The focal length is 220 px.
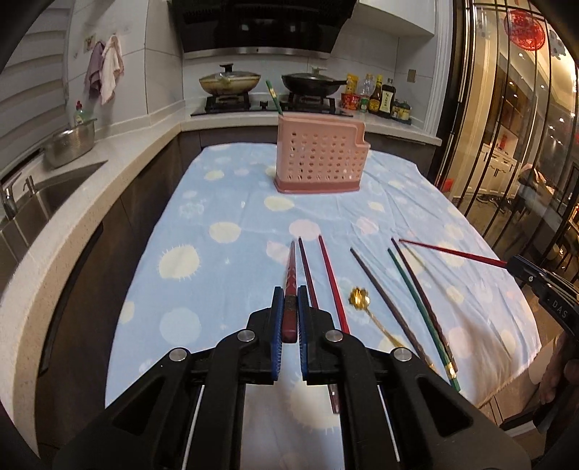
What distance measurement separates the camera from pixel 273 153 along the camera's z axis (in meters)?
0.584

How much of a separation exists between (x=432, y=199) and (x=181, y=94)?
55.93 inches

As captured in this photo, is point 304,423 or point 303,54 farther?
point 303,54

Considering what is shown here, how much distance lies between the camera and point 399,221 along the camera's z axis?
0.387 m

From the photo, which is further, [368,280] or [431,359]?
[368,280]

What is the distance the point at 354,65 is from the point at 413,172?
1084 millimetres

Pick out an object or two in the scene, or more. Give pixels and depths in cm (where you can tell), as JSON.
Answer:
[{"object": "gold spoon", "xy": [358, 298], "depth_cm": 24.6}, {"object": "green chopstick", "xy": [273, 96]}, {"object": "pink perforated utensil holder", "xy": [318, 159], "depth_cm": 39.7}, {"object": "sink", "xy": [39, 203]}, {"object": "blue spotted cloth", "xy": [217, 260], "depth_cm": 28.3}, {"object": "dark red chopstick", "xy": [290, 280]}]

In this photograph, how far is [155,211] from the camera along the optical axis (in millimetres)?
583

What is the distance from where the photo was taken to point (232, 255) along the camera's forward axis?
11.55 inches

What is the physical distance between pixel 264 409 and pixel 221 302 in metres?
0.127

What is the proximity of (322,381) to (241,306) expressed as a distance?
0.621 feet

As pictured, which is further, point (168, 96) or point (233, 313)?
point (168, 96)

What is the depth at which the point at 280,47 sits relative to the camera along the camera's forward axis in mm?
970

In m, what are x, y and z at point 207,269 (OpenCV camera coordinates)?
(-0.105, 0.045, 0.269)

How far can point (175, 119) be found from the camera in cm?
78.2

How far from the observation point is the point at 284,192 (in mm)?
428

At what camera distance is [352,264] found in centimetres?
29.8

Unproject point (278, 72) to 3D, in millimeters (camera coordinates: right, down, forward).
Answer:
(-75, -1016, 1122)
